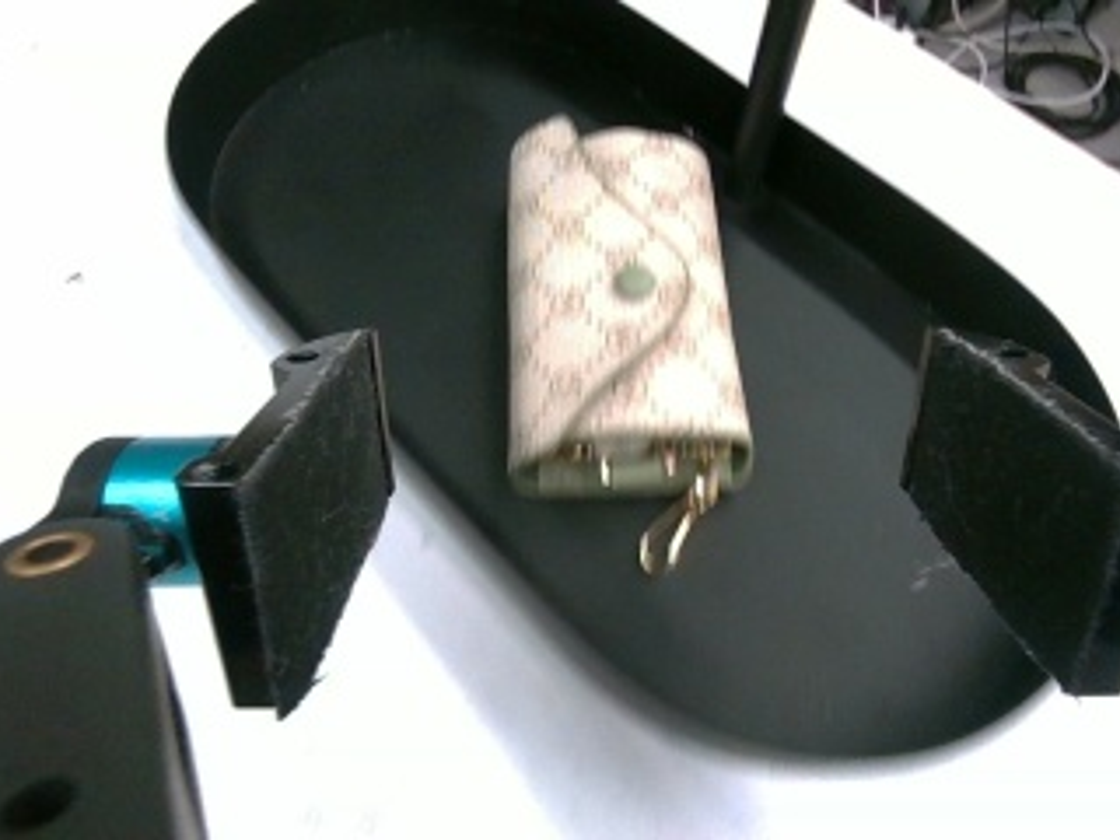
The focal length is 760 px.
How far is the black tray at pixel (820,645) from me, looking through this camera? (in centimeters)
18.2
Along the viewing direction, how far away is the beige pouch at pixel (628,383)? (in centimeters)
18.3
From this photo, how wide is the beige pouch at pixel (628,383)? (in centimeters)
5.6
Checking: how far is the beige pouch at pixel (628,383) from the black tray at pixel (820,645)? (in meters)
0.078
